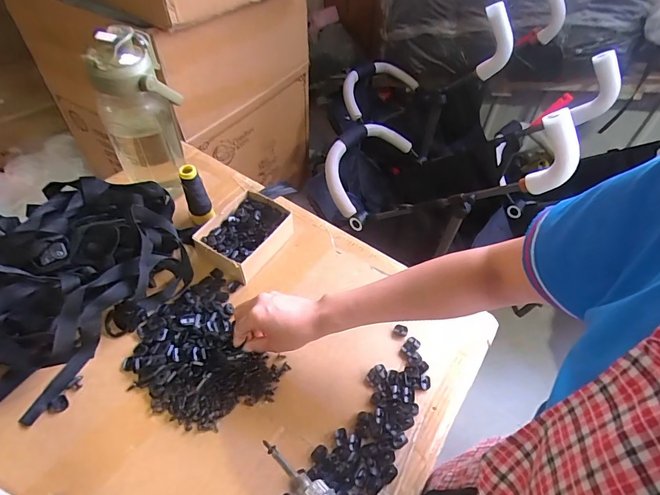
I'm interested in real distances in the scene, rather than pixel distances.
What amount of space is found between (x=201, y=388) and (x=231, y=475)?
108mm

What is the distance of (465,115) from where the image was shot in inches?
71.66

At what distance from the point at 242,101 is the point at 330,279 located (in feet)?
2.88

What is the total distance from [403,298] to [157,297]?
0.36 m

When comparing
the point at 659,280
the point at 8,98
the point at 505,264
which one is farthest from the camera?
the point at 8,98

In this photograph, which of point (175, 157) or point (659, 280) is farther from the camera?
point (175, 157)

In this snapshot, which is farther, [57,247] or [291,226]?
[291,226]

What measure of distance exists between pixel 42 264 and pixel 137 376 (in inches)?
7.30

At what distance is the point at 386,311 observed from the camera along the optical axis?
0.45 m

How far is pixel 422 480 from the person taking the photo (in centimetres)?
43.2

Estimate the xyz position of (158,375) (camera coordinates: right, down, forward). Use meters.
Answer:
(-0.213, 0.160, 0.503)

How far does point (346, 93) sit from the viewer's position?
168.2 centimetres

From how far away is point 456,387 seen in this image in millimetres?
507

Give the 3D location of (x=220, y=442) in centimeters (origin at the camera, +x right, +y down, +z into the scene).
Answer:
(-12.6, 22.7, 46.4)

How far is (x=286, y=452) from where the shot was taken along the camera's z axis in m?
0.45

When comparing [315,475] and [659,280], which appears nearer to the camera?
[659,280]

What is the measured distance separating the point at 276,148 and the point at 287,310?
1241 millimetres

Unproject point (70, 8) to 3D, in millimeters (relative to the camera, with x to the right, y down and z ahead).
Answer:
(-614, -568, 971)

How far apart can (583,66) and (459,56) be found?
0.46m

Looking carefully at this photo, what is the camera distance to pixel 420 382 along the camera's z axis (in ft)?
1.64

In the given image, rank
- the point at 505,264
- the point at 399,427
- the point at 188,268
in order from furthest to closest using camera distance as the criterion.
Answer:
the point at 188,268 → the point at 399,427 → the point at 505,264

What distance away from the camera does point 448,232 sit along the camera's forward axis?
1.03 m

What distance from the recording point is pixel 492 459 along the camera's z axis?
24.2cm
